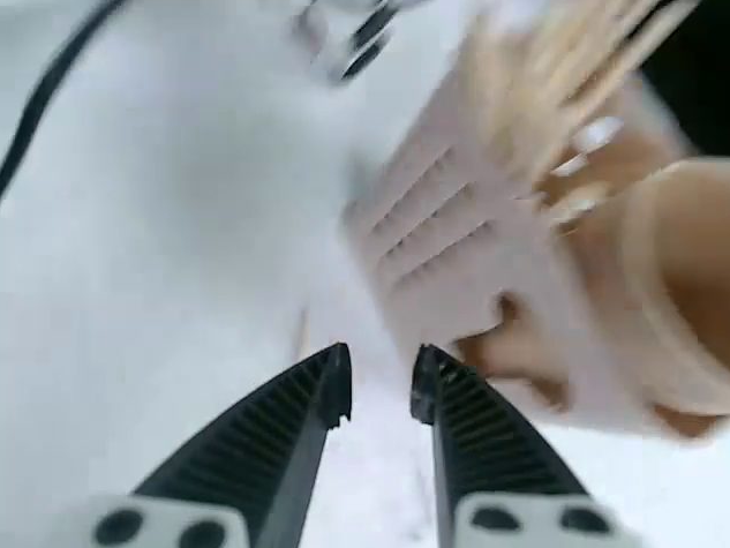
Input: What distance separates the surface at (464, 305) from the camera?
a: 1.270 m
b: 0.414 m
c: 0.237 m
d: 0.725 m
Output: c: 0.237 m
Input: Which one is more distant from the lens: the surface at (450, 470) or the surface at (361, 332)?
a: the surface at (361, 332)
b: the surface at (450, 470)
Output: a: the surface at (361, 332)
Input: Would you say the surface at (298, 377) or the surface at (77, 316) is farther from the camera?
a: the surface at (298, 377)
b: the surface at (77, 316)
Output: b: the surface at (77, 316)
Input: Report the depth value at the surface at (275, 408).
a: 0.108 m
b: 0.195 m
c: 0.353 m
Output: a: 0.108 m
